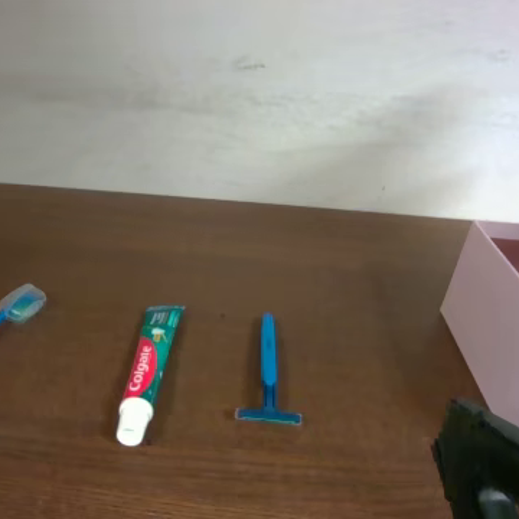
Listing them right to left as the camera sees them, which should I name first, the toothbrush at pixel (23, 302) or the toothpaste tube at pixel (162, 316)?
(1) the toothbrush
(2) the toothpaste tube
(2)
Which way should I slide the picture under the crop box to centre the cap at pixel (136, 411), left or right?
(1) left
(2) right
(2)
Suppose the toothbrush at pixel (23, 302) is rotated so it points at the cap at pixel (136, 411). Does it then point right or left in the camera's view?
(1) right
(2) left
(1)
If someone blew on the toothpaste tube at pixel (162, 316) from the side facing the middle of the photo, which way would it drift in the image, right or left?
(1) right
(2) left
(2)
